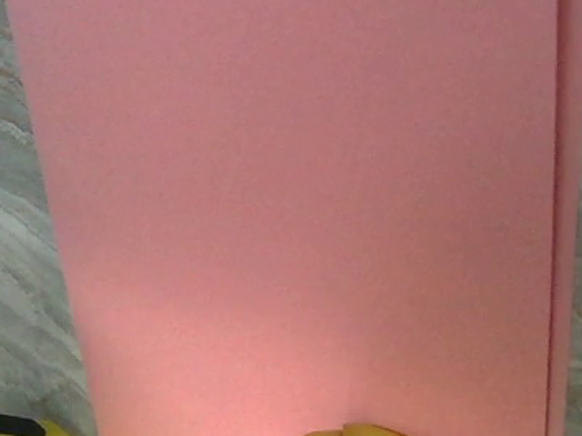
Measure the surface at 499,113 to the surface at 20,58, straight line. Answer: Roughly 9.9 centimetres in a straight line.
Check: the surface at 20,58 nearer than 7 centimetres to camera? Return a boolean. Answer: False
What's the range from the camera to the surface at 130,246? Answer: Roughly 12.0 centimetres.
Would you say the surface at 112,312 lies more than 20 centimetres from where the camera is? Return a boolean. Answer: False
